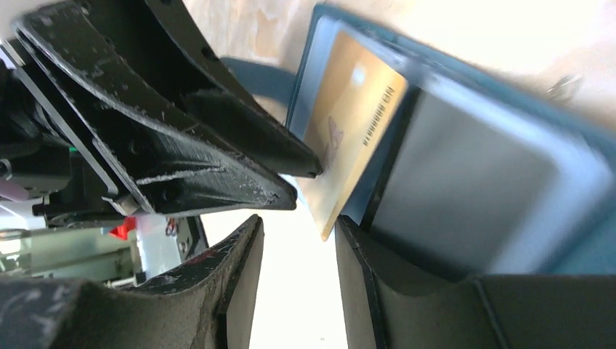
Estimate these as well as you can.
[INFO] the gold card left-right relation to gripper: right
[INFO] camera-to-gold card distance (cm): 12.9
